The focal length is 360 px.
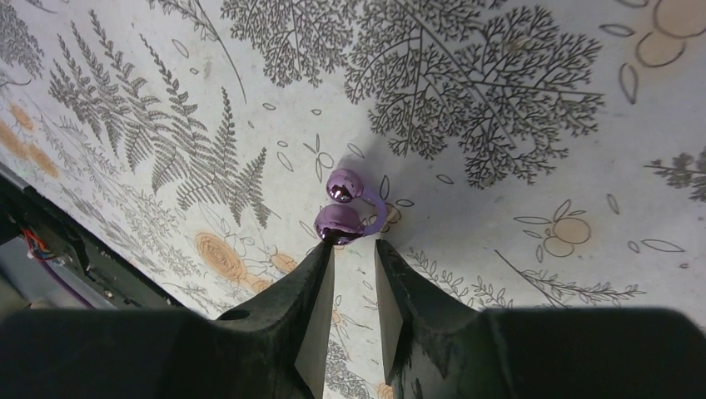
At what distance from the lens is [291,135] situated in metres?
0.140

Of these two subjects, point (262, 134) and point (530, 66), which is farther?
point (262, 134)

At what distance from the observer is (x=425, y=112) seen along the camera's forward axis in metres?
0.109

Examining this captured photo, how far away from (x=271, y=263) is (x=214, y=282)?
0.075 meters

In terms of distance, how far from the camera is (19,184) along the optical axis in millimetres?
333

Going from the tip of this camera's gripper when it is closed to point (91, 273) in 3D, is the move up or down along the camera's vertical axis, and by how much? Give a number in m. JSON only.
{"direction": "down", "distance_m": 0.056}

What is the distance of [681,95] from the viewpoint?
7.9 cm

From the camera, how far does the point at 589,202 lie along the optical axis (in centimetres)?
10.1

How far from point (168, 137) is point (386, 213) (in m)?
0.119

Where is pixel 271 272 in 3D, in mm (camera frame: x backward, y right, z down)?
(-206, -48, 39)

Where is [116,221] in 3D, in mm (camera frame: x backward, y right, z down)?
(-274, -185, 14)

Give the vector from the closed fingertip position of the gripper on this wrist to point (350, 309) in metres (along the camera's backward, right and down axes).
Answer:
(-0.041, -0.003, 0.038)

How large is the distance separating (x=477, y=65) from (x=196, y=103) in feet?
0.388

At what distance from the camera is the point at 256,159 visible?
15.7cm

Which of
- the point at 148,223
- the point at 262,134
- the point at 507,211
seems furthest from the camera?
the point at 148,223

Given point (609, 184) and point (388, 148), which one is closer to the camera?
point (609, 184)

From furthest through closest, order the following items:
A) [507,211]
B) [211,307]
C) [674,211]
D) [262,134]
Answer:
1. [211,307]
2. [262,134]
3. [507,211]
4. [674,211]

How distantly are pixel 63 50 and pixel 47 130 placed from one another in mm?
90

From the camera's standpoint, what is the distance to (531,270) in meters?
0.123

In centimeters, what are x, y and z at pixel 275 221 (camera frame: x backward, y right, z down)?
(-17.7, -4.0, 0.9)

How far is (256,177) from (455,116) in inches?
3.80

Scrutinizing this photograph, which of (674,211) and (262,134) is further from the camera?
(262,134)

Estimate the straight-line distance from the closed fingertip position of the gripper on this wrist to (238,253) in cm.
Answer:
9.4

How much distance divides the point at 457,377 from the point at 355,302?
0.145 m

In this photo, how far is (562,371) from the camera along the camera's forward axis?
0.098ft

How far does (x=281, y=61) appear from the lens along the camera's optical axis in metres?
0.123

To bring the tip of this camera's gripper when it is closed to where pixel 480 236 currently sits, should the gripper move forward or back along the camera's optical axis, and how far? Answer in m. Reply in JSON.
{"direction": "back", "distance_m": 0.024}
